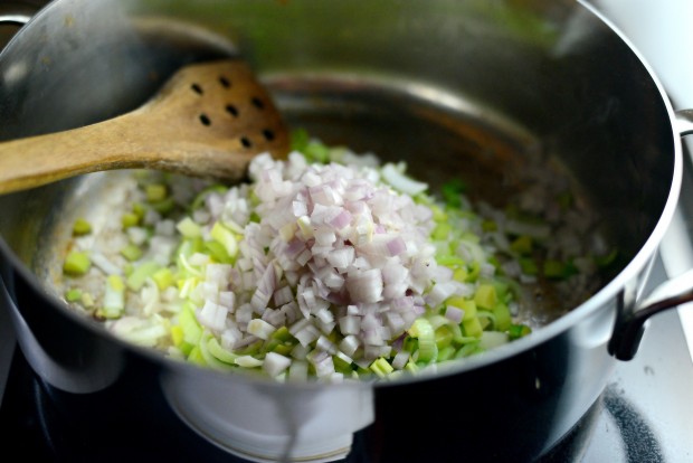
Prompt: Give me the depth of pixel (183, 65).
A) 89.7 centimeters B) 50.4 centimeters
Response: B) 50.4 centimeters

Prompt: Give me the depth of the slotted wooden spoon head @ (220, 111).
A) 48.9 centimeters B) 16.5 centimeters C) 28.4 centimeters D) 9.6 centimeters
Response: A) 48.9 centimeters

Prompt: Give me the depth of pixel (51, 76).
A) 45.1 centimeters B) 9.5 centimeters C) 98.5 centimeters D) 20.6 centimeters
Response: A) 45.1 centimeters

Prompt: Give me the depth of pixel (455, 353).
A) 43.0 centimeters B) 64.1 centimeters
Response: A) 43.0 centimeters

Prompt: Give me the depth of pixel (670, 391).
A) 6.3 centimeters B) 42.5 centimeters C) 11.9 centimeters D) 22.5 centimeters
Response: B) 42.5 centimeters

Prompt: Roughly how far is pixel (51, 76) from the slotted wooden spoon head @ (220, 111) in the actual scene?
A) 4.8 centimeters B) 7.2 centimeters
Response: B) 7.2 centimeters

